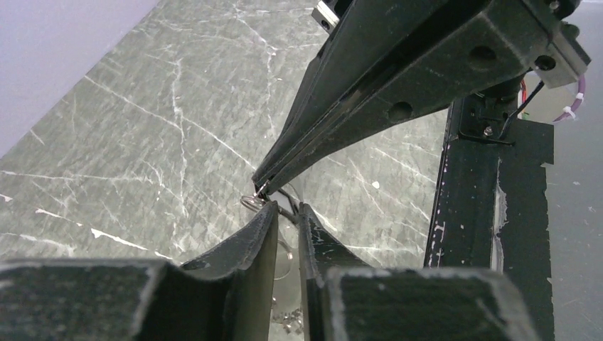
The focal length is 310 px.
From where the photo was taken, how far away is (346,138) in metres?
0.128

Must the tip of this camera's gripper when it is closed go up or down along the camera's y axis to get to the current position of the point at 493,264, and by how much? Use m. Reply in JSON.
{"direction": "down", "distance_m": 0.080}

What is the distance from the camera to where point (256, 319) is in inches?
3.23

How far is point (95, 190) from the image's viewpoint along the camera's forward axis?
18.21 inches

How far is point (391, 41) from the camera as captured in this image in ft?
0.325

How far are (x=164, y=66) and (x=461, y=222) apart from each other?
0.587 metres

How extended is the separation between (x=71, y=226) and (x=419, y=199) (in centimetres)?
47.9

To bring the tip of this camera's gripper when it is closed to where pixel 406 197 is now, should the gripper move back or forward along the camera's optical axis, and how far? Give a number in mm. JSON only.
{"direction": "forward", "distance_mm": 233}

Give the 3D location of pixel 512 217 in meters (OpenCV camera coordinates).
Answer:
(0.240, 0.051, 0.344)

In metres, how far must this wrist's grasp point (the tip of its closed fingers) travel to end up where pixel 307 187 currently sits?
0.261

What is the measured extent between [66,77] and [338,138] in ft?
2.314

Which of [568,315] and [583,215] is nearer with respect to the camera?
[568,315]

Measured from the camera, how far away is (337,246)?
3.60 inches

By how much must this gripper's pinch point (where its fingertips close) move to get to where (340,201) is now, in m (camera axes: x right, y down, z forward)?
(0.057, 0.019, 0.244)

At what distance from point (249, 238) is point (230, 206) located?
1.069 feet

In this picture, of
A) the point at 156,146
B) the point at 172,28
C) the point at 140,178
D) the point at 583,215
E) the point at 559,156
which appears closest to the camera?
the point at 583,215

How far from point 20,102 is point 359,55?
0.689 metres

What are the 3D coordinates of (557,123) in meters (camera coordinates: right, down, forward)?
(0.340, -0.065, 0.401)

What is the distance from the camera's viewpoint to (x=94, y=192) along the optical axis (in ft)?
1.511

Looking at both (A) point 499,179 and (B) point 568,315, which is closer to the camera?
(B) point 568,315

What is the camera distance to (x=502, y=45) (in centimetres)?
8.3

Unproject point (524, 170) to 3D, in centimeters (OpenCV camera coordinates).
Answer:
(27.4, -0.3, 37.3)

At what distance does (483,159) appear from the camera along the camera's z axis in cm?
39.1

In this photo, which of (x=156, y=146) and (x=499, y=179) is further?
(x=156, y=146)

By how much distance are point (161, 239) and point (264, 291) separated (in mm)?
350

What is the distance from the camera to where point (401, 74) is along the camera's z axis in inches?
4.13

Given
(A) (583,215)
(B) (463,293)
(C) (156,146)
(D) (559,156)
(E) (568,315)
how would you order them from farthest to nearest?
(C) (156,146) → (D) (559,156) → (A) (583,215) → (E) (568,315) → (B) (463,293)
